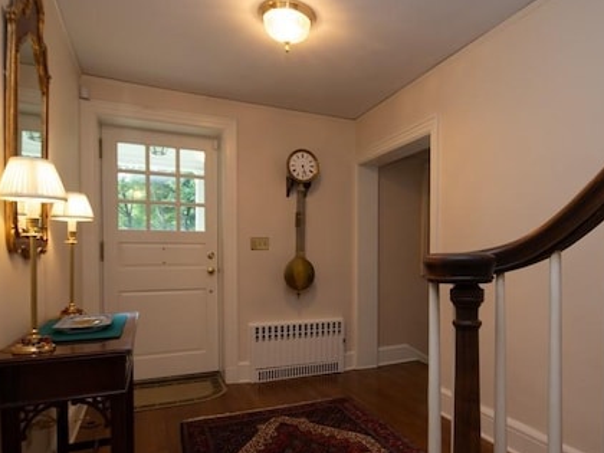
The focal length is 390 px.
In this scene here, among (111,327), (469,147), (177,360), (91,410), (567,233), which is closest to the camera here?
(567,233)

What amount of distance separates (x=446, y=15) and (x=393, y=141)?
1159 mm

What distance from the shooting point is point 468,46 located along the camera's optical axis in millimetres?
2493

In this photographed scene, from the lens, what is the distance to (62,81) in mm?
2623

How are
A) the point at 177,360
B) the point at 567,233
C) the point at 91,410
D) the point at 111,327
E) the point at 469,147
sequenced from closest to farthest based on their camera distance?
the point at 567,233 → the point at 111,327 → the point at 469,147 → the point at 91,410 → the point at 177,360

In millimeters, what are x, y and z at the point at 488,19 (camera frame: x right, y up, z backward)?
(1074, 1176, -2227)

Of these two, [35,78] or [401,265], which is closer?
[35,78]

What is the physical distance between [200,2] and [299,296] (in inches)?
93.6

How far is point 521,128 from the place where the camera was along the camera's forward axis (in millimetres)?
2065

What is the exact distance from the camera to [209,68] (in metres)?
3.06

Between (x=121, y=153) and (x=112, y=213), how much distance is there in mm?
507

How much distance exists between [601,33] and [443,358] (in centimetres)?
204

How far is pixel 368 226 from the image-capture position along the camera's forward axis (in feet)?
12.6

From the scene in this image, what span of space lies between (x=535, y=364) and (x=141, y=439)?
7.60 ft

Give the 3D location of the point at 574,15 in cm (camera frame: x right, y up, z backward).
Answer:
(131, 101, -181)

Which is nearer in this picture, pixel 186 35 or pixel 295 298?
pixel 186 35

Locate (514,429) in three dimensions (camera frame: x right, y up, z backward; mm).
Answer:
(1194, -1143, -1991)

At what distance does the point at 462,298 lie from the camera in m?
0.70

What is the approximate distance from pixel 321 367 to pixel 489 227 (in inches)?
83.9

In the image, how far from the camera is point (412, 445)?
2.14m

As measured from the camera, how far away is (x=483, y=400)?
7.03 feet

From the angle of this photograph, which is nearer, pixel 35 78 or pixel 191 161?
pixel 35 78

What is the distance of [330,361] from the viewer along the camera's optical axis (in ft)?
11.9
